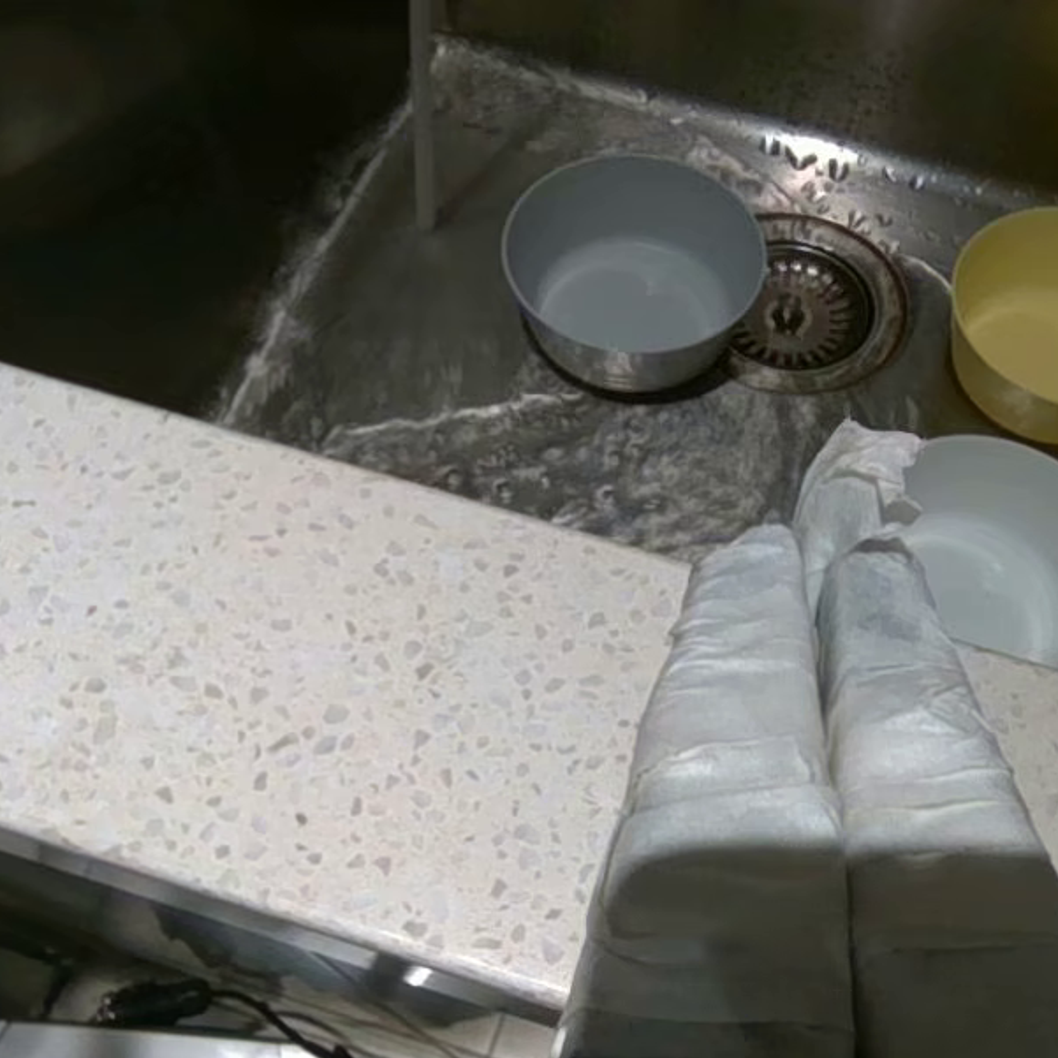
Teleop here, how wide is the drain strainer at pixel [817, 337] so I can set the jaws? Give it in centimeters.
Approx. 7.3 centimeters

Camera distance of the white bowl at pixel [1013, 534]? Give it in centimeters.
Approx. 49.6 centimeters

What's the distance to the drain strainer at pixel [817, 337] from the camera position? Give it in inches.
Approx. 21.7 inches

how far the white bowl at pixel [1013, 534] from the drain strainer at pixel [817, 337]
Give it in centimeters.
Approx. 13.9 centimeters

